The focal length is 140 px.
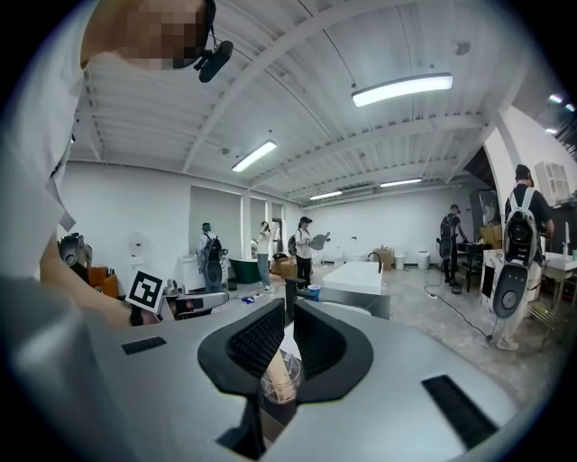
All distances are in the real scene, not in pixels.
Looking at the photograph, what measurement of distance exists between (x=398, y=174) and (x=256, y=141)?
3.923m

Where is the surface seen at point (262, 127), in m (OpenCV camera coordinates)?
(-0.429, -1.718, 1.870)

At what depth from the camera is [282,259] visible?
13.599 feet

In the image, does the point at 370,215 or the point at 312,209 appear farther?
the point at 312,209

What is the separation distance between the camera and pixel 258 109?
1492 mm

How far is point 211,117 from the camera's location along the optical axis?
4.410 ft

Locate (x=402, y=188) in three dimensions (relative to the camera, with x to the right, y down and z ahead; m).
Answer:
(3.704, -1.483, 3.586)

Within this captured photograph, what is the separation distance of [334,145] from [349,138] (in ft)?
0.999

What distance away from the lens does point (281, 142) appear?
2282 millimetres

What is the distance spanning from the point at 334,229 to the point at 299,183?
7.279 feet

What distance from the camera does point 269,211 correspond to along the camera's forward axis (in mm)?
4894

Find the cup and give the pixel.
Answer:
(280, 380)

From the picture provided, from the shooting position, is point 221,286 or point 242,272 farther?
point 242,272

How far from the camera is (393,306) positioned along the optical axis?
1.753 meters

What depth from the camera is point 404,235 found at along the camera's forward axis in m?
3.719

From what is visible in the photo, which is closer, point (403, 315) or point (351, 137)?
point (403, 315)

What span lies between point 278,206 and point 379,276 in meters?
4.331

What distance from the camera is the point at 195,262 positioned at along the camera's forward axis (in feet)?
8.166
